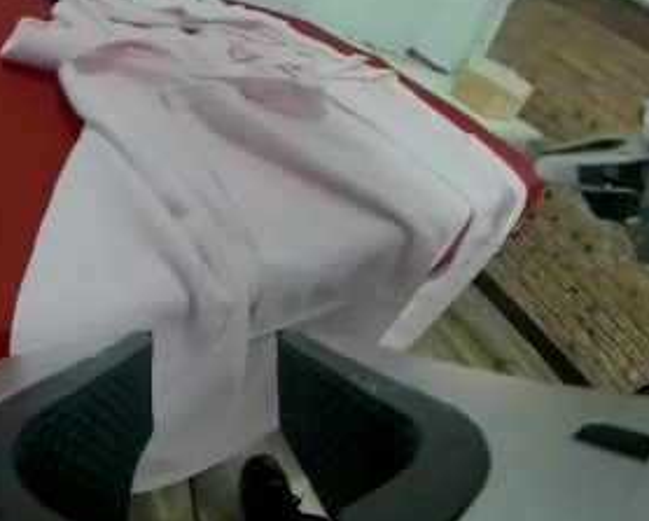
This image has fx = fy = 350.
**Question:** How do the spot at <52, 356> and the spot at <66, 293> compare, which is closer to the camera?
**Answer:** the spot at <52, 356>

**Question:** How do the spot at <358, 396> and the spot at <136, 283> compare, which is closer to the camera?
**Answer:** the spot at <358, 396>

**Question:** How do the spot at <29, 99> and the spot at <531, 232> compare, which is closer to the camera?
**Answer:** the spot at <29, 99>

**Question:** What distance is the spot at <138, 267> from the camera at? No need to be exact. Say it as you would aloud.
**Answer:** eleven centimetres

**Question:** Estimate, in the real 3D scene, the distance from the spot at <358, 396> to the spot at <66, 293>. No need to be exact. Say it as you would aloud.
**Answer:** nine centimetres

